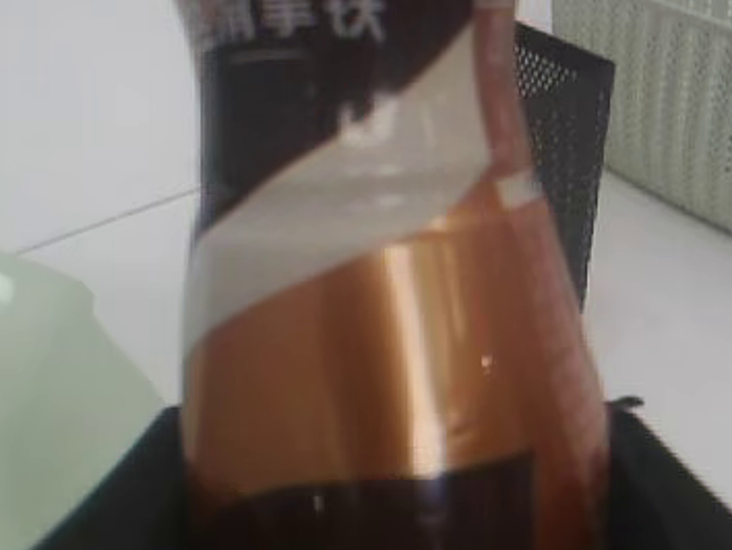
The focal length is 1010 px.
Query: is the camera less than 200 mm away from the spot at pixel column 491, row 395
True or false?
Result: True
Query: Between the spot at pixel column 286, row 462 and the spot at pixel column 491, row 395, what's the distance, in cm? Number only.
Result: 2.0
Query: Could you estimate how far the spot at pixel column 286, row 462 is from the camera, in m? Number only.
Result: 0.093
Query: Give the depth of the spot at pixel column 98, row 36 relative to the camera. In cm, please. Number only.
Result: 56.1
